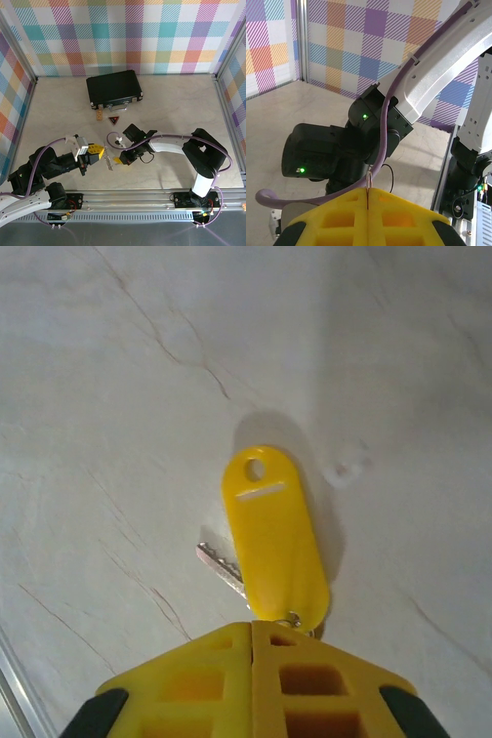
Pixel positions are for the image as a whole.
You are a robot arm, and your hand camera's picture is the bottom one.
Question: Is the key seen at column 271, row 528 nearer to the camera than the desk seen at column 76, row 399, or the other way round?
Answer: The key

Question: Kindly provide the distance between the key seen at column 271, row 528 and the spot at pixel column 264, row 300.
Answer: 5.7 centimetres

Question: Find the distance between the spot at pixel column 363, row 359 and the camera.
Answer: 9.0 centimetres

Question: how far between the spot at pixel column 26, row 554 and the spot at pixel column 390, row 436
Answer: 14.7 centimetres

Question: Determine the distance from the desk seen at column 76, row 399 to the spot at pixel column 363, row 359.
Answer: 9.7 centimetres

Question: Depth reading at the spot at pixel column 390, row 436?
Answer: 8.9 centimetres

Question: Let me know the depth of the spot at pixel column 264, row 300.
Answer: 10.0 centimetres

